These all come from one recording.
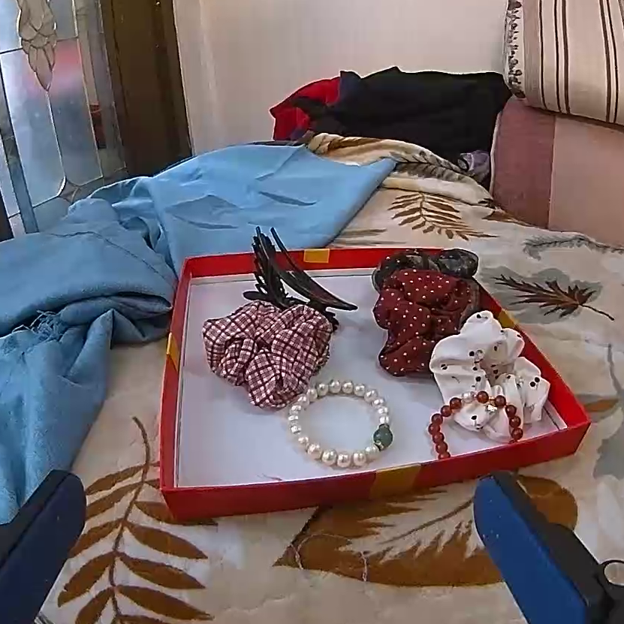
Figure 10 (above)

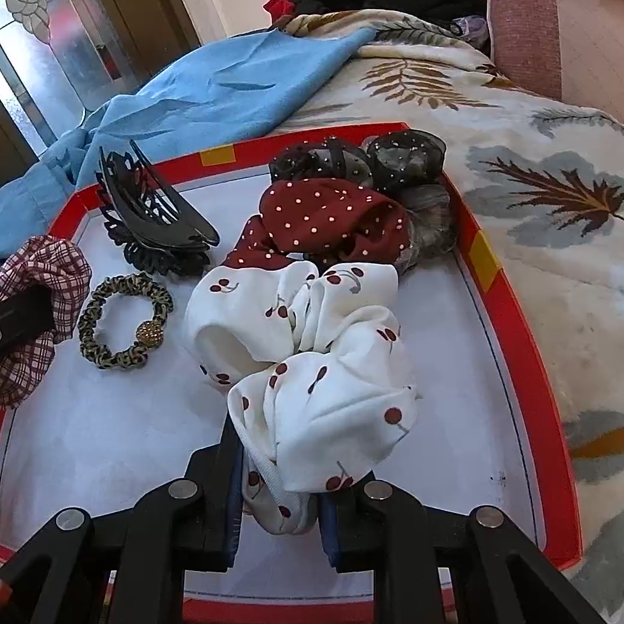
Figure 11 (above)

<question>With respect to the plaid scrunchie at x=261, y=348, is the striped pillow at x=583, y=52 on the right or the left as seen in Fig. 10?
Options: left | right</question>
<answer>right</answer>
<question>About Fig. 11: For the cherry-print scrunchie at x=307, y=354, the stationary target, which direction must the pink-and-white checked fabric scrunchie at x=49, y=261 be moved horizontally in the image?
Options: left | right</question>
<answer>right</answer>
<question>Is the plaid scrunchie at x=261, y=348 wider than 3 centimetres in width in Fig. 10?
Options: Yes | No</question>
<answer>Yes</answer>
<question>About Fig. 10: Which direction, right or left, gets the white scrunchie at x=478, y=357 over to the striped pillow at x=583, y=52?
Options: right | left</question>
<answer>right</answer>
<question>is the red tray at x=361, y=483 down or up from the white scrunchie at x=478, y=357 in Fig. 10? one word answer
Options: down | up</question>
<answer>down</answer>
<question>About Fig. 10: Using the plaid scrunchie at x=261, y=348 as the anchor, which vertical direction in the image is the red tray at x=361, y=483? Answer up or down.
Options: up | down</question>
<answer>down</answer>
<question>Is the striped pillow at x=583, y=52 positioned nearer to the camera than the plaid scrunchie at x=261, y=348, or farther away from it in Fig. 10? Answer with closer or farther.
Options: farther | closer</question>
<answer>farther</answer>
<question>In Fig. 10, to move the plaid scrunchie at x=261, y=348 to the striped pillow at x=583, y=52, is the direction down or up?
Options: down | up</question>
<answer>up</answer>
